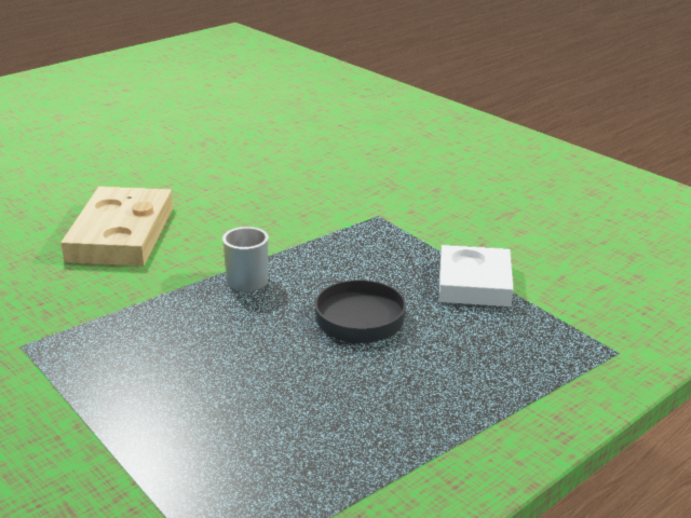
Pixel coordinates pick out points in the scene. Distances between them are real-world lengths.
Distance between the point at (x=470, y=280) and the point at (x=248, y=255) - 9 inches
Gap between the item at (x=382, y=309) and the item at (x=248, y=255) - 3 inches
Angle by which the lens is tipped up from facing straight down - 60 deg
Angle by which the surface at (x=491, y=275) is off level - 0 deg
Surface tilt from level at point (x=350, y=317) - 0 deg
